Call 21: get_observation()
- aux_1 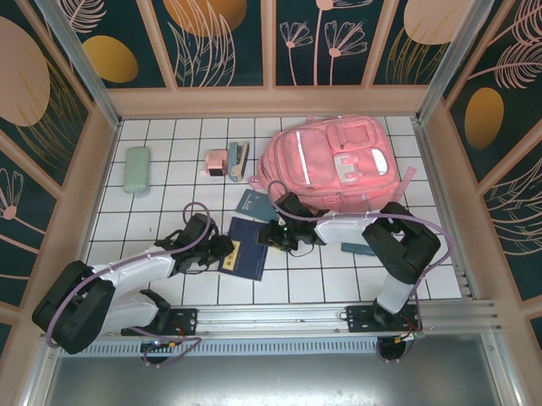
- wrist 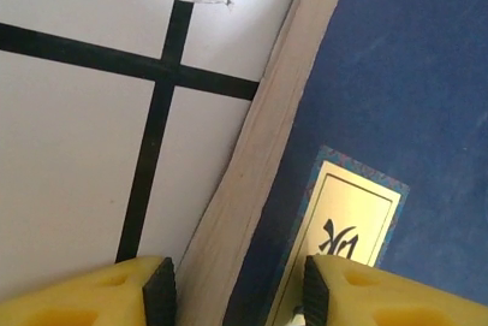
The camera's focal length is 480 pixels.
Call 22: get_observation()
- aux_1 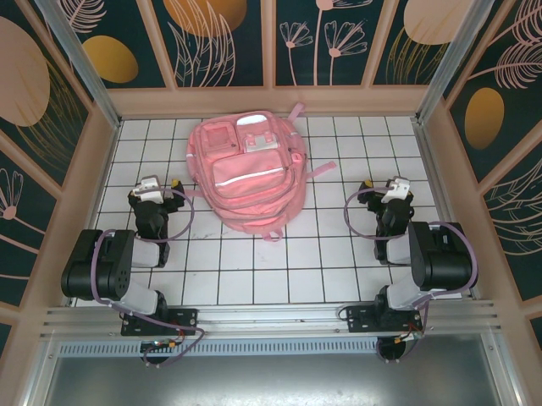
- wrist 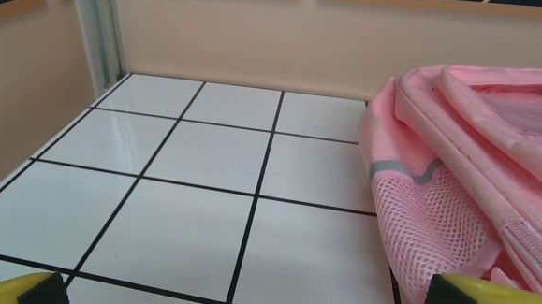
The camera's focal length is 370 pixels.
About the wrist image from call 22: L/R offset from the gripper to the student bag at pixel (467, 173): 12 centimetres right
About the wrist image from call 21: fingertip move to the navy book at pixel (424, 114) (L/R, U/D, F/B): 4 centimetres right / 2 centimetres up / 3 centimetres forward
